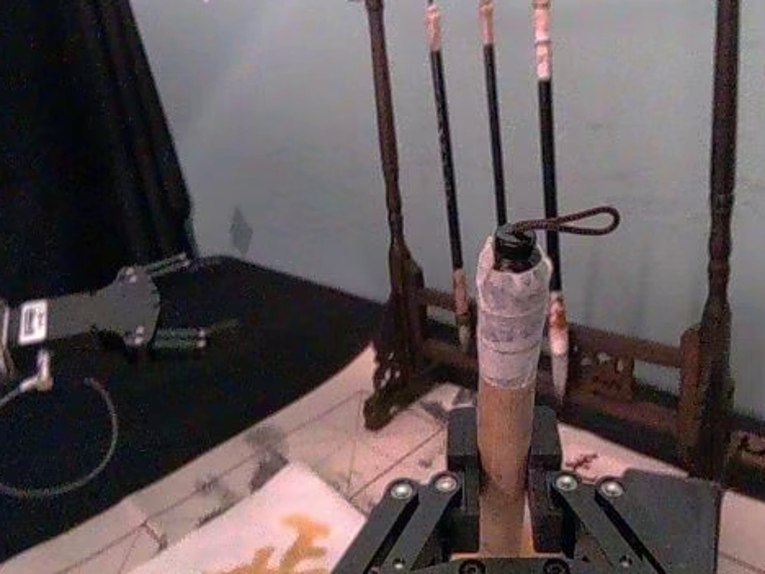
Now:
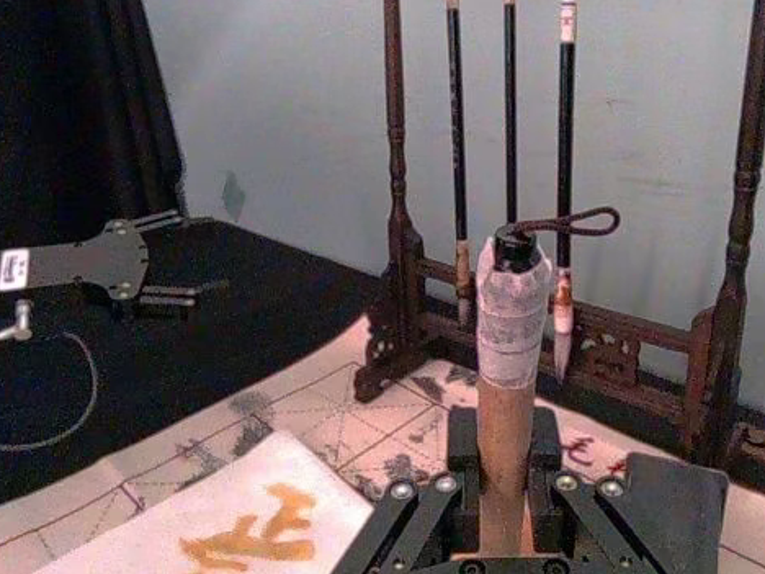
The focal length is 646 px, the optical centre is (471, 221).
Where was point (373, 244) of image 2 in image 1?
[375, 275]
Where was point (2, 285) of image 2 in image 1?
[23, 338]
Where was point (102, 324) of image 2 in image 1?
[119, 369]
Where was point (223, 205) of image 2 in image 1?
[231, 242]
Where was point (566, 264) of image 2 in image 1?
[558, 287]
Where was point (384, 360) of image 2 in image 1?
[392, 387]
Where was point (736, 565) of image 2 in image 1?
[738, 570]
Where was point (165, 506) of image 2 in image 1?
[187, 542]
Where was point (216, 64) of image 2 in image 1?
[217, 106]
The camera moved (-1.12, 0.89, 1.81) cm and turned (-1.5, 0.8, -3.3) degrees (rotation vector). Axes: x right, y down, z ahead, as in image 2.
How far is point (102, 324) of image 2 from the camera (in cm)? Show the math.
Same point in image 1: (119, 369)
Lens distortion: small
With the camera's turn undone = (119, 369) rotated by (1.5, -0.8, 3.3) degrees = (102, 332)
Shift in y = 332 - 324 = 8 px, too small to triangulate
Depth ≈ 66.8 cm
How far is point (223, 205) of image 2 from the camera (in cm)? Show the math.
Same point in image 1: (231, 242)
Lens distortion: small
With the camera's turn undone = (231, 242) rotated by (1.5, -0.8, 3.3) degrees = (220, 211)
Shift in y = 211 - 205 = 6 px, too small to triangulate
Depth ≈ 96.7 cm
